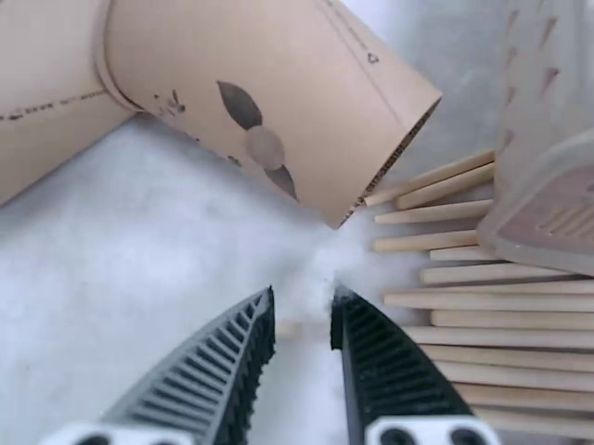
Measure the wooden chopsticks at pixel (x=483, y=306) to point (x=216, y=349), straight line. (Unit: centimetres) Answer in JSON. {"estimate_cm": 9.2}
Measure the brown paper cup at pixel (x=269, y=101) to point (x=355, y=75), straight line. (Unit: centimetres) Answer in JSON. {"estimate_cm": 2.4}
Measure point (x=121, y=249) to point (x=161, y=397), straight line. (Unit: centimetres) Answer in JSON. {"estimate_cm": 9.0}
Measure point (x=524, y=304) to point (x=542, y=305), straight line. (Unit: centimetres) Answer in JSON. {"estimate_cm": 0.6}
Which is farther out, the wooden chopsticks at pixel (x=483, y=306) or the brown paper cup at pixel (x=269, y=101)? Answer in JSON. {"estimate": "wooden chopsticks"}
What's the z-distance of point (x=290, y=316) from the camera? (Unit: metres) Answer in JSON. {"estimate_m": 0.148}
